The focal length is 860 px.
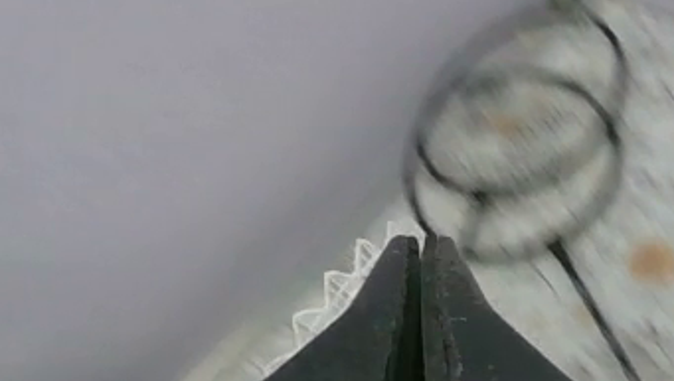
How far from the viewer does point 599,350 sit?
2.026ft

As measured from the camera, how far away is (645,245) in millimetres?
656

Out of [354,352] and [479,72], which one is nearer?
[354,352]

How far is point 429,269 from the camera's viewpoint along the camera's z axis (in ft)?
0.412

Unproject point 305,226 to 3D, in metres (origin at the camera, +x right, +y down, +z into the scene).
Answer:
(-0.030, 0.036, 0.889)

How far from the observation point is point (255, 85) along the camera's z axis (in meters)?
0.796

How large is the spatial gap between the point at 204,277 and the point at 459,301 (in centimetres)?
75.4

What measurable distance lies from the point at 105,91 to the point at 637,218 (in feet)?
1.472

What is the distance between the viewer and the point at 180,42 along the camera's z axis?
74.3 centimetres

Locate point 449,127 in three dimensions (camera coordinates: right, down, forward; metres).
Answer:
(0.115, -0.064, 0.855)

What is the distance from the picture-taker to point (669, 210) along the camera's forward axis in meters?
0.664

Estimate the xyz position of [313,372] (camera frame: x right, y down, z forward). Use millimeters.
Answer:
(-2, 18, 89)

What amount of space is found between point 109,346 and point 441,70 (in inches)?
16.89

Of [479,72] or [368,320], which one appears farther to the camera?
[479,72]

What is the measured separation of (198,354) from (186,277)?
0.083 metres

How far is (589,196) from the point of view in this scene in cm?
71.2

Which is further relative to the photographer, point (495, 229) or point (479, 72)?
point (479, 72)

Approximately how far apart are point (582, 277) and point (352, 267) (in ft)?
0.738

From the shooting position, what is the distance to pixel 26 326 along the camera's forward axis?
0.770m

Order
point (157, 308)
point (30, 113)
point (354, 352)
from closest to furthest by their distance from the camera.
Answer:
point (354, 352), point (30, 113), point (157, 308)

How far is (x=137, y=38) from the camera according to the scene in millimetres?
720

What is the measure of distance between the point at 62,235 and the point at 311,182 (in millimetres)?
243

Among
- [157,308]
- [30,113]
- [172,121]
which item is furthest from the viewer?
[157,308]
